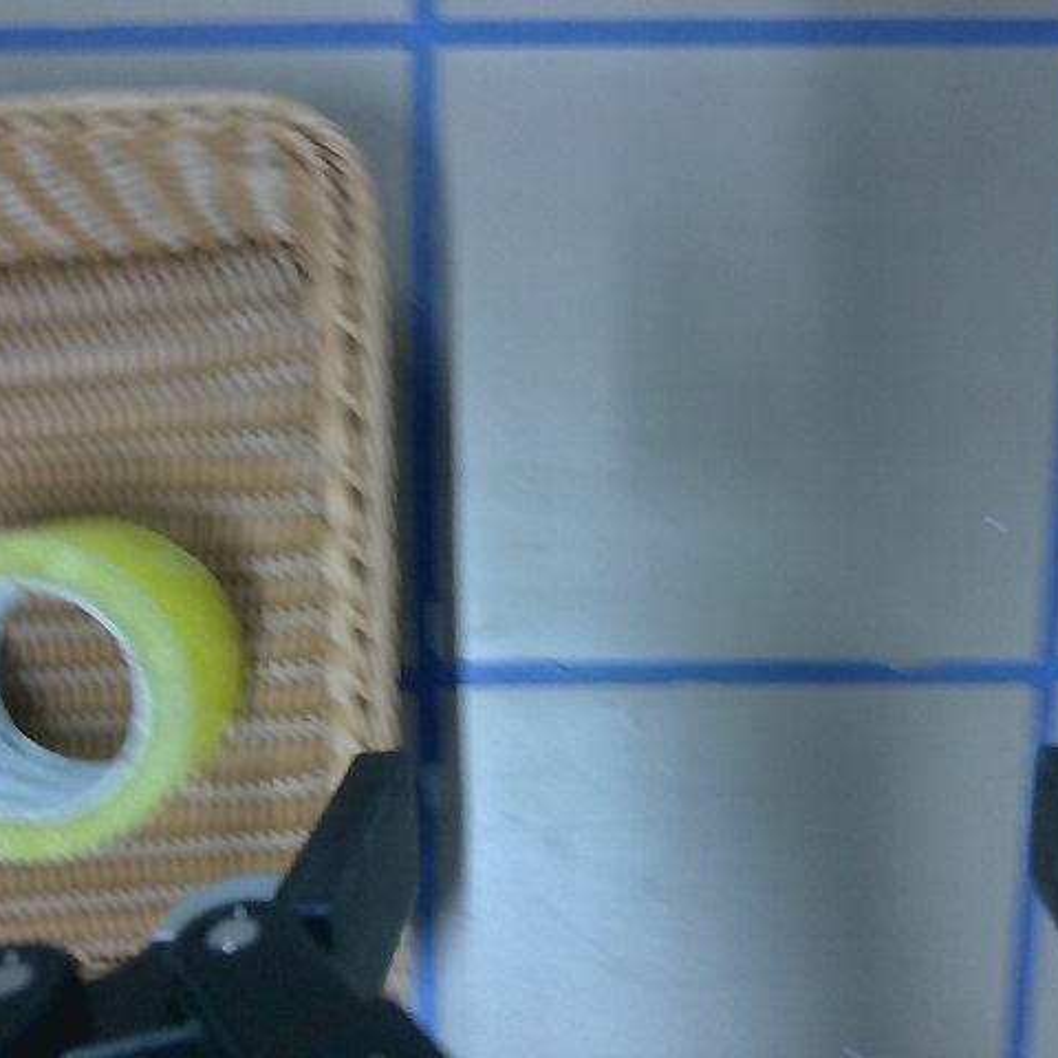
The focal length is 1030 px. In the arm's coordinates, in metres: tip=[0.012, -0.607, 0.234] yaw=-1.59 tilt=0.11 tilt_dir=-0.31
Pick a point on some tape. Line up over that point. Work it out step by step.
Tape: pixel (3, 799)
Going straight down, the gripper lands at: (672, 566)
Error right in the picture ≈ -0.226 m
Error up in the picture ≈ -0.068 m
Picture right, in the arm's axes = (cos(yaw), sin(yaw)) = (cos(-1.59), sin(-1.59)) = (-0.019, -1.000)
Picture up, in the arm's axes = (-sin(yaw), cos(yaw)) = (1.000, -0.019)
Move = error right · picture right + error up · picture up = -0.226 · (-0.019, -1.000) + (-0.068) · (1.000, -0.019) = (-0.064, 0.227) m
Goal = tip + move = (0.012, -0.607) + (-0.064, 0.227) = (-0.052, -0.380) m
Distance to move = √((-0.064)² + 0.227²) = 0.236 m
Already lined up (within 0.02 m)? 0.236 ≥ 0.02, so no
